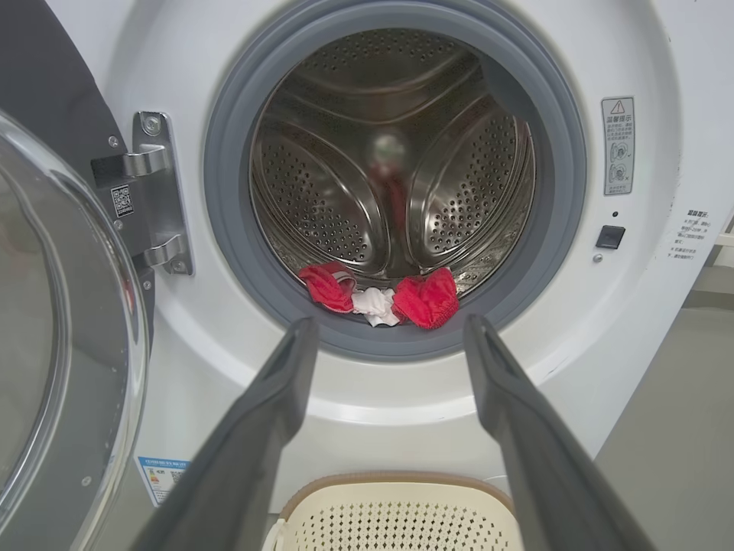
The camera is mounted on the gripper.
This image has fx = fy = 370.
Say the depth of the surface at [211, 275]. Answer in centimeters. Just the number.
37.4
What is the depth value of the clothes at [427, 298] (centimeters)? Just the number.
43.8
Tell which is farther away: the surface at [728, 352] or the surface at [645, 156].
surface at [728, 352]
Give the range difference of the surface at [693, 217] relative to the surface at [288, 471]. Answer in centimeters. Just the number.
-16.1
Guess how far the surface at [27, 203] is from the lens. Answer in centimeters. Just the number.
19.5
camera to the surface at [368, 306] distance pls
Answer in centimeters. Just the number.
45.1
